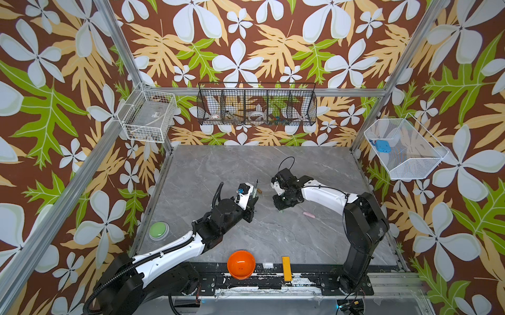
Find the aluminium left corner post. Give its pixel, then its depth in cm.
(129, 61), 82.9 cm
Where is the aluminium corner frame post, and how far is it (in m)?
(430, 20), 0.718 m
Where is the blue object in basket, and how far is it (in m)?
(382, 146), 0.871 m
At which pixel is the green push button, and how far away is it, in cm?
(159, 230), 87.7 cm
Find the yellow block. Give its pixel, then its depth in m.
(286, 260), 0.809 m
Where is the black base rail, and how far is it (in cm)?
(211, 279), 76.7 cm
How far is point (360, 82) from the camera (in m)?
0.932
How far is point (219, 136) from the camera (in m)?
1.199
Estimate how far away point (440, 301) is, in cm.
67.7
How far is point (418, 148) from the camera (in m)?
0.772
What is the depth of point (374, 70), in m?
0.887
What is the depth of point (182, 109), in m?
1.057
